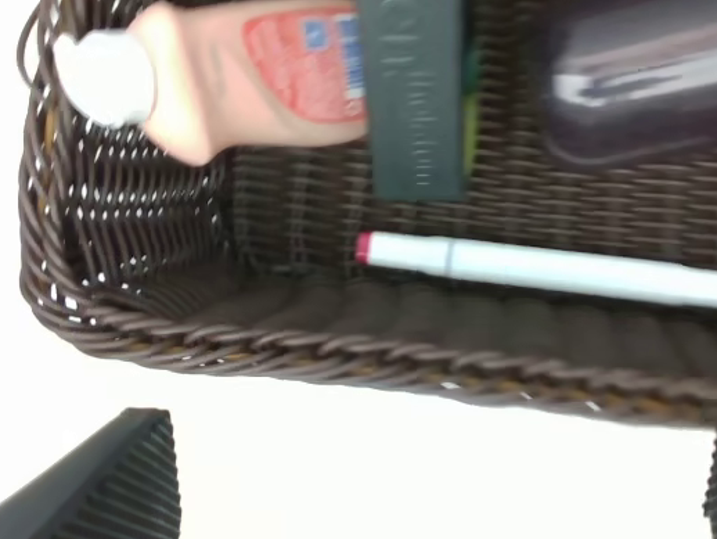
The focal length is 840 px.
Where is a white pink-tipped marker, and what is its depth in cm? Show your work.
Pixel: (555, 272)
Edges: (560, 291), (565, 251)
Apparent size = √((565 - 560)² + (291 - 251)²) = 40 px
Real size ≈ 1.5 cm
Distance = focal length · real size / apparent size = 840 · 1.5 / 40 = 31.5 cm
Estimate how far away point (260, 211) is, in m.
0.348
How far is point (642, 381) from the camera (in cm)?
24.1
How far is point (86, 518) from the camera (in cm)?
8.7
